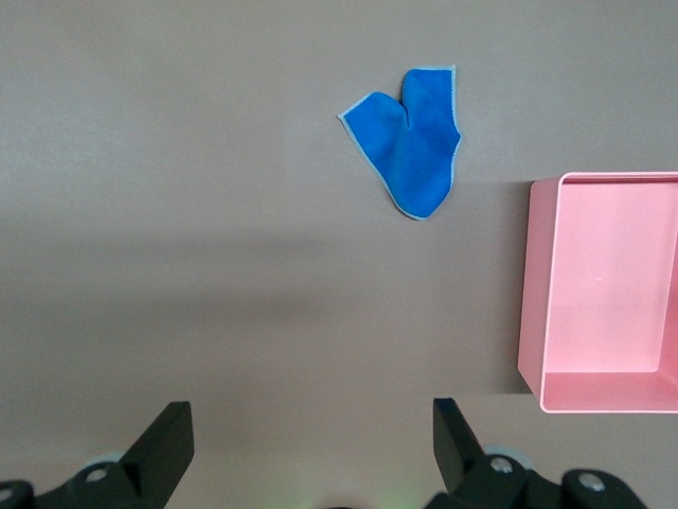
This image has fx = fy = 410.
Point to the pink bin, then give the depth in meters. [535, 287], 0.58 m
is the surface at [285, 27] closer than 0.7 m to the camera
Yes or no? yes
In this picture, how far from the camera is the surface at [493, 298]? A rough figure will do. Depth: 0.63 m.
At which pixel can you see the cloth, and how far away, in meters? [410, 140], 0.59 m
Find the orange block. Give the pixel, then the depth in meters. No orange block in view, so I can't say.
